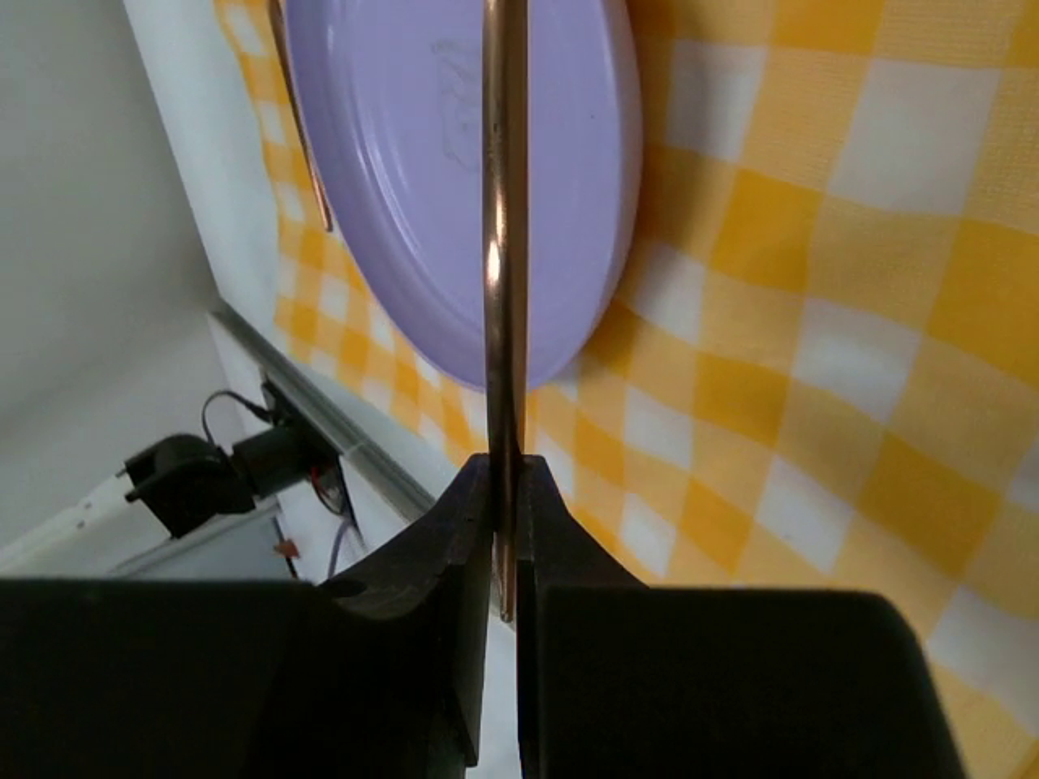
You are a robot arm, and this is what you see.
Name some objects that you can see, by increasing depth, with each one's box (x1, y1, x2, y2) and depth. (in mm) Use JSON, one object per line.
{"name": "yellow checkered tablecloth", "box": [214, 0, 1039, 777], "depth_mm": 154}
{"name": "purple plate", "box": [286, 0, 641, 388], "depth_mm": 261}

